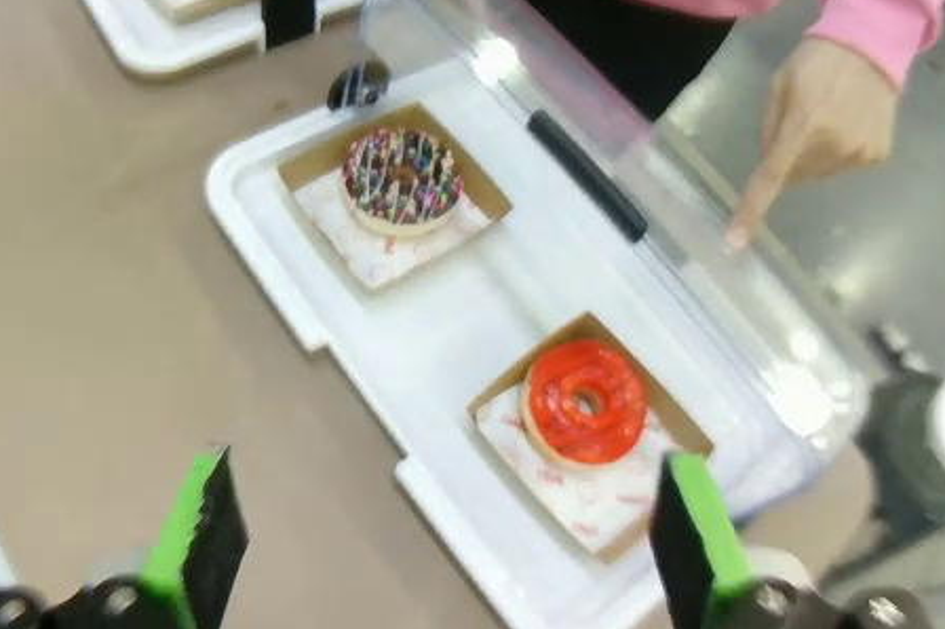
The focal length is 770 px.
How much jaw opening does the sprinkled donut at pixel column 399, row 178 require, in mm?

92

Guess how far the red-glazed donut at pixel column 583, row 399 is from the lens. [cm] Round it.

54

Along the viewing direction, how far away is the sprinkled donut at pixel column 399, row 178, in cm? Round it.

58

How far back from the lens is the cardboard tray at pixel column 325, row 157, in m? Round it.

0.60

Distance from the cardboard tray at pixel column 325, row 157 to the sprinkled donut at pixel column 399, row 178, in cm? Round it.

7

